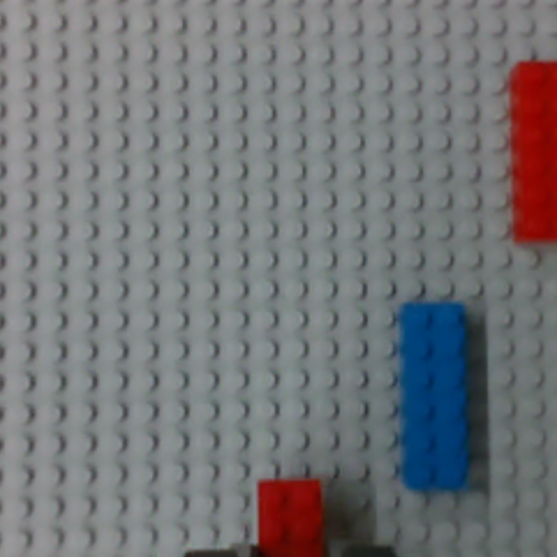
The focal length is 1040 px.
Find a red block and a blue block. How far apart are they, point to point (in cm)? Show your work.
Red block: at (546, 79), depth ≈ 27.5 cm
Blue block: at (433, 322), depth ≈ 26.9 cm
Difference in the image plane ≈ 7.0 cm
Depth difference = 27.5 − 26.9 = 0.6 cm
Straight-line distance = √(difference in the image plane² + depth difference²) = √(7.0² + 0.6²) = 7.0 cm
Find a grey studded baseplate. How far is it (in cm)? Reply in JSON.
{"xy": [38, 135], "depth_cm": 27.6}
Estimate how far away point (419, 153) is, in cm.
28.2
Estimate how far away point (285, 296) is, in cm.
27.6
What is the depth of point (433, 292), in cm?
27.9
